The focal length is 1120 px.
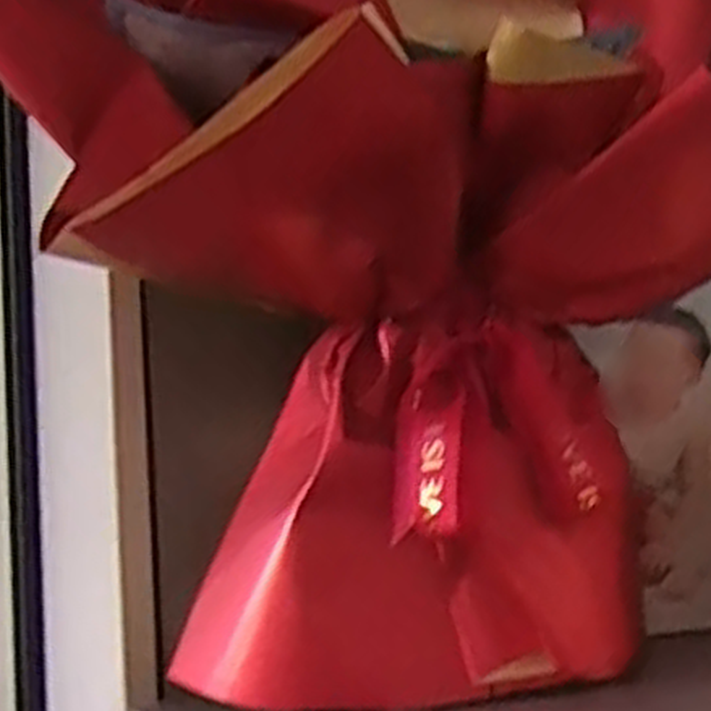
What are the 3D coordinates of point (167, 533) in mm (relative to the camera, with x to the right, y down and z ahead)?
(-112, 107, 694)

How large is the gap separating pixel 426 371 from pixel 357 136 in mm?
121

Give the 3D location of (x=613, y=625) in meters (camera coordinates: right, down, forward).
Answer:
(0.129, 0.136, 0.553)

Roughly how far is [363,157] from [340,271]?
0.195ft

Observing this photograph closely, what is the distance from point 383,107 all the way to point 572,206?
0.097m

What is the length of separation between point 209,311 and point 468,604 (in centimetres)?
22.3

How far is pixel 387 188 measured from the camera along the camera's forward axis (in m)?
0.487

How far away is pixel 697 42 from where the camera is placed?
59.2 centimetres

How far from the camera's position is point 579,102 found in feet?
1.592

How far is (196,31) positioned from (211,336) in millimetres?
198

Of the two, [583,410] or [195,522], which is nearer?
[583,410]

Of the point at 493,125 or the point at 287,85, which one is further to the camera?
the point at 493,125

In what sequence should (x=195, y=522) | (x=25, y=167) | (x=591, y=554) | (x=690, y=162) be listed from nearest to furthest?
(x=690, y=162)
(x=591, y=554)
(x=195, y=522)
(x=25, y=167)

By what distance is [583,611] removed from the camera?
54.4cm

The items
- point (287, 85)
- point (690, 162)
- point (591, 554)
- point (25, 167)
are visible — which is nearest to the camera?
point (287, 85)

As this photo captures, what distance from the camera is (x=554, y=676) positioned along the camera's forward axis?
20.34 inches

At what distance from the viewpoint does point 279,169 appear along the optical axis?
17.53 inches

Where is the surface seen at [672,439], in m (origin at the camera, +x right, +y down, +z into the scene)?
(0.195, 0.052, 0.675)

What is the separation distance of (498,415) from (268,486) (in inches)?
4.92

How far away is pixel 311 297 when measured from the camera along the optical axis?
513 millimetres

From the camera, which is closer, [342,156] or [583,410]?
[342,156]

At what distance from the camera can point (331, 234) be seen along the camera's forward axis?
487mm

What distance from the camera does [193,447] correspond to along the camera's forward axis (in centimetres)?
67.2
